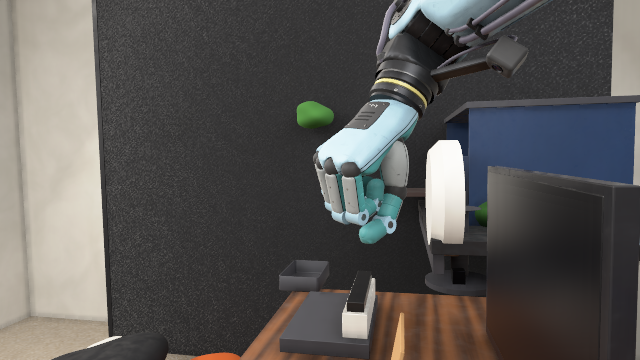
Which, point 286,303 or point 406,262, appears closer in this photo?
point 286,303

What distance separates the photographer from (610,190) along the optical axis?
1.156 ft

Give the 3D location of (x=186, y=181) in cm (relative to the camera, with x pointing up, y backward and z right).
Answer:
(-0.8, -224.8, -73.9)

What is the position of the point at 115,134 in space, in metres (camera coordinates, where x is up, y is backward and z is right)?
(0.259, -2.316, -1.165)

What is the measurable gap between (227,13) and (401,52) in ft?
6.49

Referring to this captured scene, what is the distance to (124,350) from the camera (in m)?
1.74

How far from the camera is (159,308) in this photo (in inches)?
91.91

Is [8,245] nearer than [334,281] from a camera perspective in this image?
No

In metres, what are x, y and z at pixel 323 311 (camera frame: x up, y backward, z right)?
(-0.306, -0.945, 0.008)

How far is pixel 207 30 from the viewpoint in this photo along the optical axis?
85.27 inches

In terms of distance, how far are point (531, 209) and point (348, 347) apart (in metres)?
0.43

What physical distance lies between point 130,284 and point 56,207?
0.97 meters

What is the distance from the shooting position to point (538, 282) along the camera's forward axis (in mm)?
536

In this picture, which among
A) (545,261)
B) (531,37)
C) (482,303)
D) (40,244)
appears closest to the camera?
(545,261)

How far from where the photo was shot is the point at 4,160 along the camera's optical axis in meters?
2.75

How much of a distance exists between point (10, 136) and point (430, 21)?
3.27m

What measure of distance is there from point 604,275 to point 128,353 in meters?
1.84

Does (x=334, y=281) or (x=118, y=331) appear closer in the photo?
(x=334, y=281)

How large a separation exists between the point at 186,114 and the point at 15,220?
1.64 metres

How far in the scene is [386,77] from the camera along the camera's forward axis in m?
0.40

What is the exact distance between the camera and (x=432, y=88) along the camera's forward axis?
40.0 cm

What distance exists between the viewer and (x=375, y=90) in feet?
1.33

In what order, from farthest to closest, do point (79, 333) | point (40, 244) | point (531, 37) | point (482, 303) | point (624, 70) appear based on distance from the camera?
point (40, 244) → point (79, 333) → point (624, 70) → point (531, 37) → point (482, 303)
